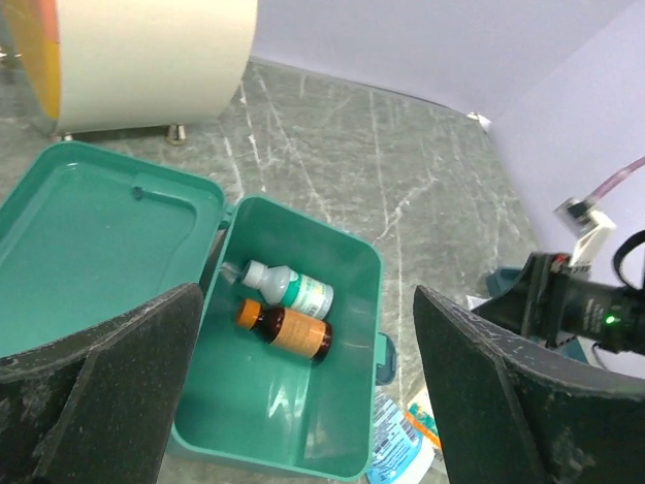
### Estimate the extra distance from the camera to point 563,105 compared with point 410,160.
11.3 centimeters

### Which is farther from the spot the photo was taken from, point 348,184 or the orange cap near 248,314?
Point 348,184

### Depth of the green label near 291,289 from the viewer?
43.5 centimeters

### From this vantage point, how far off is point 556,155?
85.9 centimeters

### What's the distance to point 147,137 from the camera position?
48.8 centimeters

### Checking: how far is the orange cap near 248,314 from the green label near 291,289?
5.5 centimeters

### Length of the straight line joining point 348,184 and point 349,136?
10.4 centimeters

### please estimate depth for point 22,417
6.4 centimeters

